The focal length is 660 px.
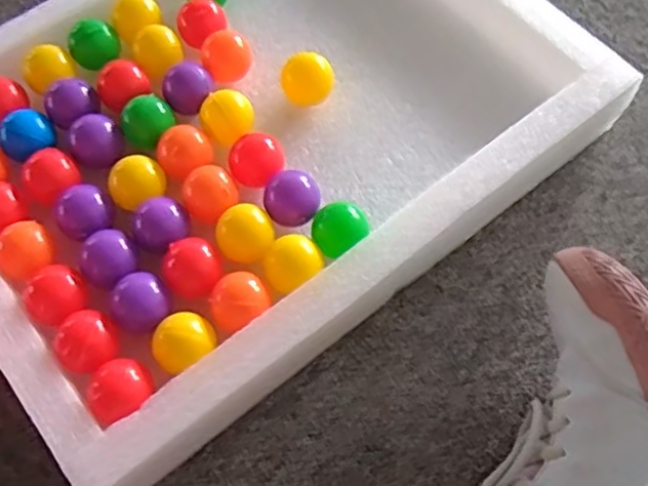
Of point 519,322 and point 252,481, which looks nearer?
point 252,481

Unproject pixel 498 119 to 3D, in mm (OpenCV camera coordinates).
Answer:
(123, -87, 468)

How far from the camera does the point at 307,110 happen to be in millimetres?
482

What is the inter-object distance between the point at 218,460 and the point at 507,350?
0.654 feet

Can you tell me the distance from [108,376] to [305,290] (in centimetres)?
12.2

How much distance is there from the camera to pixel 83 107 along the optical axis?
1.492 feet

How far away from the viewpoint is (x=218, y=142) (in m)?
0.45

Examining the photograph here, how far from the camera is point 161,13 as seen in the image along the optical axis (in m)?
0.50

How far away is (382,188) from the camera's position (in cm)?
45.5

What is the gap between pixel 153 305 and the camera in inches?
15.54

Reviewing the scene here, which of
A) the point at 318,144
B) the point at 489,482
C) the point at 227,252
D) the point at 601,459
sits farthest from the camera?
the point at 318,144

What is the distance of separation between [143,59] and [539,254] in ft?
1.03

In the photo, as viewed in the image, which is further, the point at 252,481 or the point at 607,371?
the point at 252,481

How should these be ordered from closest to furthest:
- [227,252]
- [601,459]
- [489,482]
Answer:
1. [601,459]
2. [489,482]
3. [227,252]

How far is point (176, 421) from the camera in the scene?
1.176 feet

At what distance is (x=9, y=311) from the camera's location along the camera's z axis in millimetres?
389

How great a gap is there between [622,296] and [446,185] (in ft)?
0.42

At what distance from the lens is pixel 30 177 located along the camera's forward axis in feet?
1.42

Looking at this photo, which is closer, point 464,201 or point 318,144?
point 464,201

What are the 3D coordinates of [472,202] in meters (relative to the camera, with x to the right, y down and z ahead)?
(0.093, -0.025, 0.416)

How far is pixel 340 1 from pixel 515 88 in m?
0.15

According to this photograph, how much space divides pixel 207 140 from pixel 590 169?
0.28 metres

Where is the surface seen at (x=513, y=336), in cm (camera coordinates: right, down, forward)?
(12.6, 6.3, 44.3)
